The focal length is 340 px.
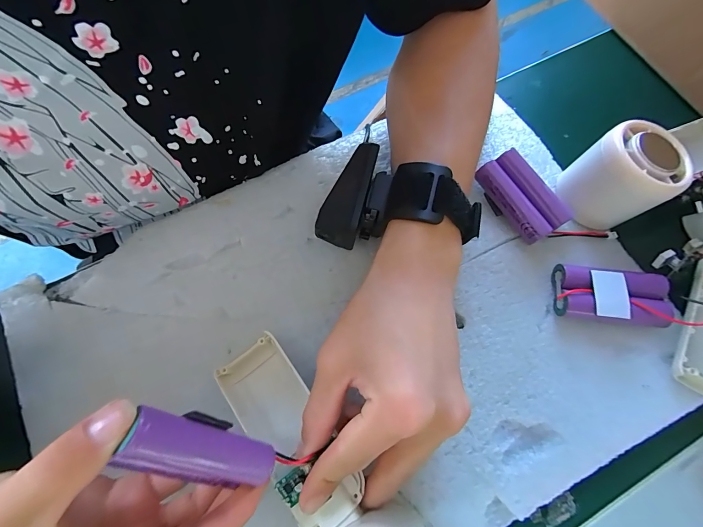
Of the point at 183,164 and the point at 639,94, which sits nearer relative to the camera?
the point at 183,164

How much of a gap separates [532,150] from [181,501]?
33.1 cm

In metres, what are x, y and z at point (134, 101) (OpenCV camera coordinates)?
(-0.124, -0.092, 0.195)

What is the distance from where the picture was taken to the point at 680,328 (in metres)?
0.215

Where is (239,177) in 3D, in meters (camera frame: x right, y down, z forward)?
(-0.087, -0.067, 0.264)

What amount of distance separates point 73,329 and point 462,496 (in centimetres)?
26.9

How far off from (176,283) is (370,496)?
178 mm

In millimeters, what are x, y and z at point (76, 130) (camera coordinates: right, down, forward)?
(-150, -73, 187)

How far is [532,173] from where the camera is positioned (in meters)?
0.244

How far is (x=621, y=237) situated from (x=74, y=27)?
345 mm

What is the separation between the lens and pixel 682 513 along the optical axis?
211mm

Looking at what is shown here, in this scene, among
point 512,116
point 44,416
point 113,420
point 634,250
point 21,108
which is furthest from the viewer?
point 512,116

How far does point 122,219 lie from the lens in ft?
0.754

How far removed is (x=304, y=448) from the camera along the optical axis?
0.171m

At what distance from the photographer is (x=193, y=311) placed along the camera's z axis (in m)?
0.230

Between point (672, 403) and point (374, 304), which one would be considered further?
point (672, 403)

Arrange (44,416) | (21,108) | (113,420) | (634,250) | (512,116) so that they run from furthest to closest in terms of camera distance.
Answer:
(512,116) > (634,250) > (44,416) > (21,108) > (113,420)

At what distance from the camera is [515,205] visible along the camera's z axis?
241 mm

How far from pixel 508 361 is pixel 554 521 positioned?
0.096m

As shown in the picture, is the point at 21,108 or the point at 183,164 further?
the point at 183,164

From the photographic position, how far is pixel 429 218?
0.628 feet

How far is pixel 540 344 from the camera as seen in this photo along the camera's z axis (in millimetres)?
229

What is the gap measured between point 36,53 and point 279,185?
14.1 cm
